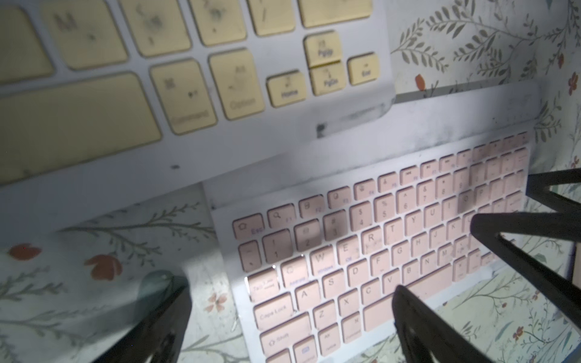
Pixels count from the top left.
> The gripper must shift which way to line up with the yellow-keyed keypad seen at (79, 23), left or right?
left
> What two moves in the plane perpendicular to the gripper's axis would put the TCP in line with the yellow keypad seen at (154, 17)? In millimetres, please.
left: 37 mm / up: 101 mm
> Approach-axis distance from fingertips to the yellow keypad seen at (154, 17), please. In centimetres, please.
0.7 cm
